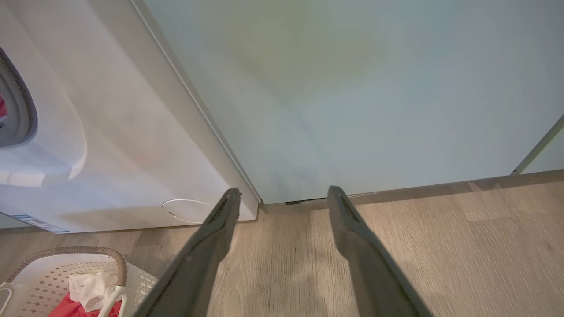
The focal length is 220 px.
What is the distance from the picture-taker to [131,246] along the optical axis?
20.55 inches

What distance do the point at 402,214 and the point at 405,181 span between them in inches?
4.10

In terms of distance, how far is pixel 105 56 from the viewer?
0.175 metres

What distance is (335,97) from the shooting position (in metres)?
0.217

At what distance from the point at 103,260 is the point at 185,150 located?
0.876ft

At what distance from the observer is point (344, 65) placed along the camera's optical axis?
0.625 ft

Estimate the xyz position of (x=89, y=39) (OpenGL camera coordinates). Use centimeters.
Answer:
(-15.2, 9.6, -16.3)

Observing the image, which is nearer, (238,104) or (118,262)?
(238,104)

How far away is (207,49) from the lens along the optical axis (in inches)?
6.99

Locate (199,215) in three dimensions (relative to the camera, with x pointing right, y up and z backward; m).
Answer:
(-0.165, -0.113, -0.435)

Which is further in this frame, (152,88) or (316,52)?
(152,88)

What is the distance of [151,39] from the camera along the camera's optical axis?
188 mm

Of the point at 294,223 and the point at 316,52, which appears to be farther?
the point at 294,223

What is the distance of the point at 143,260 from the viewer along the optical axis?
49.0 centimetres

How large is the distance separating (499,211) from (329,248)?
1.054 feet

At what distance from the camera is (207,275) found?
0.067 meters

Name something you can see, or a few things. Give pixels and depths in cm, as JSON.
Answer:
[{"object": "machine", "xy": [123, 131], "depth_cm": 24.6}]

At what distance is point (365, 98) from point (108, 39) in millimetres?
233
